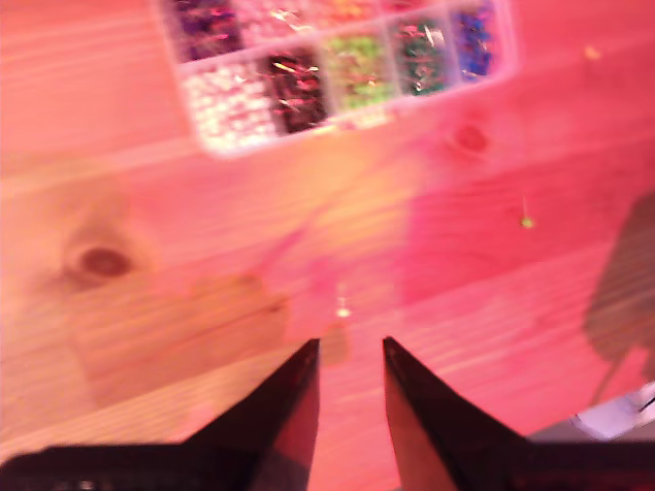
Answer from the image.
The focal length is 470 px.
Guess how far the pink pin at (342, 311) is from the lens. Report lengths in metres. 0.20
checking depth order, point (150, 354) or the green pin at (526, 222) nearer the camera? point (150, 354)
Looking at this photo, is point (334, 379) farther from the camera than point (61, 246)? yes
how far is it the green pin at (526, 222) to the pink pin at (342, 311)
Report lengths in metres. 0.09
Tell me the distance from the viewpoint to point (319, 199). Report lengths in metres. 0.19
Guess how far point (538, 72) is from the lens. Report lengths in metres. 0.21
